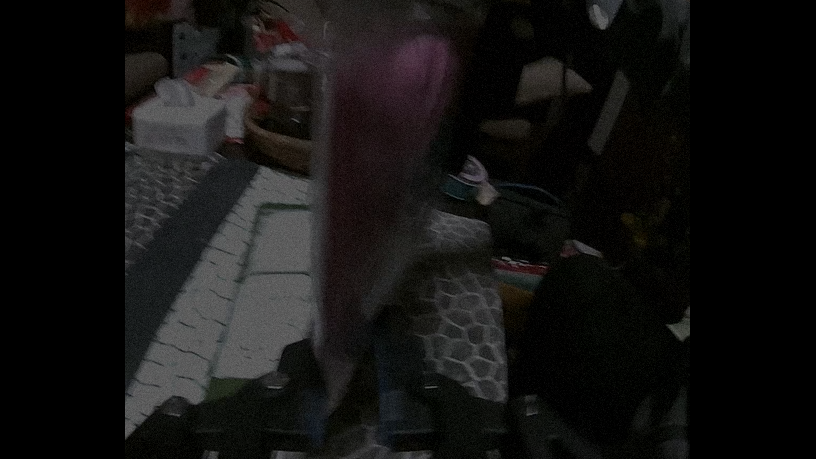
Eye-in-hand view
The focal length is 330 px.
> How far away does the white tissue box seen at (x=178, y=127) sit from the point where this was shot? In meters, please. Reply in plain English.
Its depth is about 0.440 m.
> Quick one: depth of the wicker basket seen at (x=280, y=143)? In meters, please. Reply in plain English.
I'd estimate 0.483 m.
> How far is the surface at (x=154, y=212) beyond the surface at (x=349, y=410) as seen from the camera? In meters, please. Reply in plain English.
The surface at (x=154, y=212) is 0.083 m farther back.
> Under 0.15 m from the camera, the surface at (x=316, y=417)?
Yes
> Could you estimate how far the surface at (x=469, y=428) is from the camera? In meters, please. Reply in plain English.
0.065 m.
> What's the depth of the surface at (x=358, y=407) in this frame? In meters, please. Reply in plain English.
Roughly 0.275 m from the viewpoint.
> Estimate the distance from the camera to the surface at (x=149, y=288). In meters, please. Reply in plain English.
0.273 m, roughly.
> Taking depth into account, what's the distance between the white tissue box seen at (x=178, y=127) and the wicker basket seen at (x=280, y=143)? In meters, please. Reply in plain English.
Close to 0.188 m.
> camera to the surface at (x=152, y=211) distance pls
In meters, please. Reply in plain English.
0.353 m, roughly.
